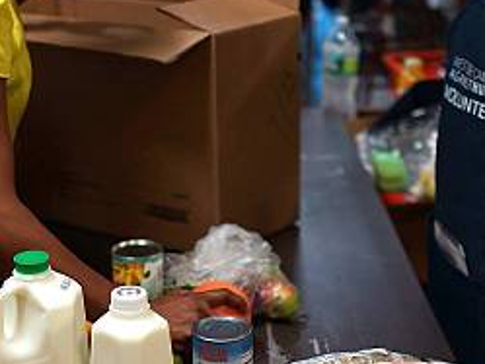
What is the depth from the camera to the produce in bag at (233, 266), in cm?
177.2
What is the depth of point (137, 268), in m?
1.707
